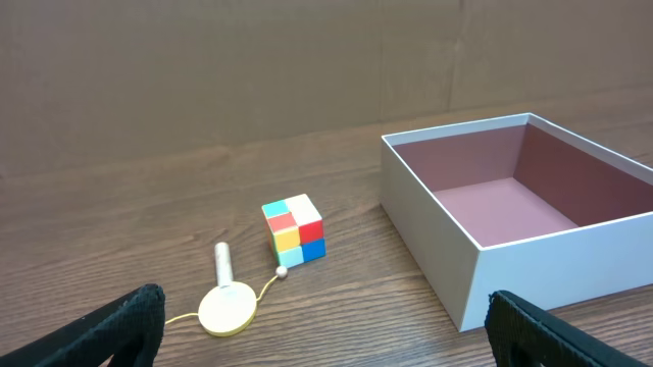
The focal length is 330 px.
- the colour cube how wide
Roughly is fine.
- 2 inches
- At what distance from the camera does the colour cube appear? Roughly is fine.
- 13 inches
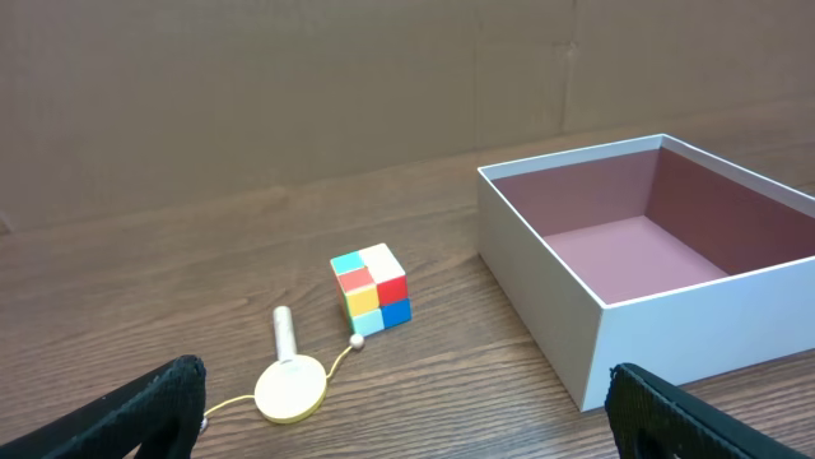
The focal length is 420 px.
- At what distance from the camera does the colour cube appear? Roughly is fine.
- 13 inches
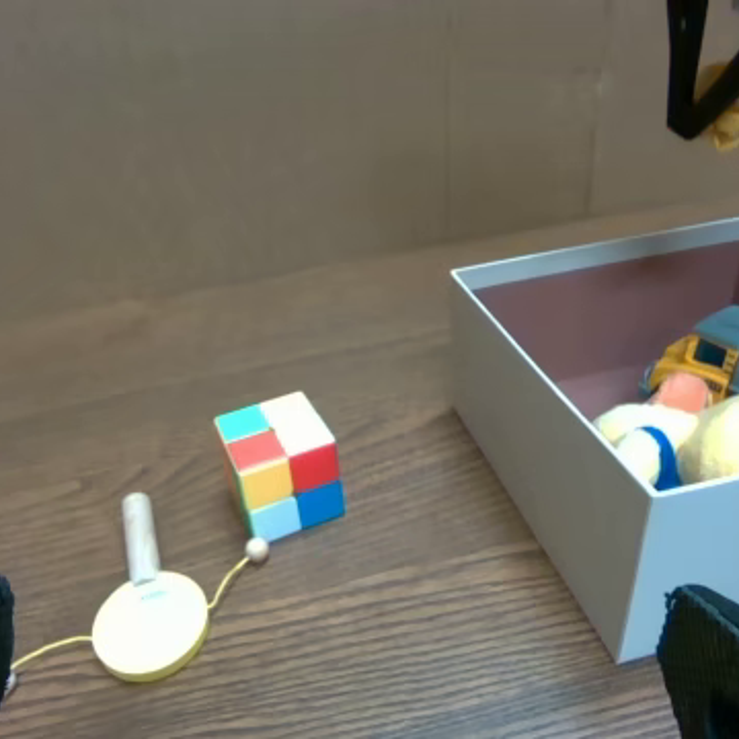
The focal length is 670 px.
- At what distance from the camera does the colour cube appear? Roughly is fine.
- 12 inches
